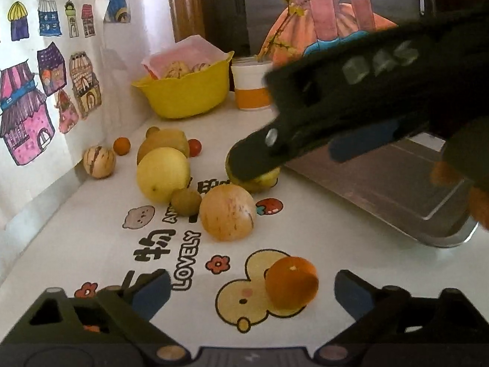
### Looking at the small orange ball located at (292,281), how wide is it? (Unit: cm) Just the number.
3.2

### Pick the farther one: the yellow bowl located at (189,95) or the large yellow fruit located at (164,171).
yellow bowl

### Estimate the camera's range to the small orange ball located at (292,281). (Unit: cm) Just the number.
15.3

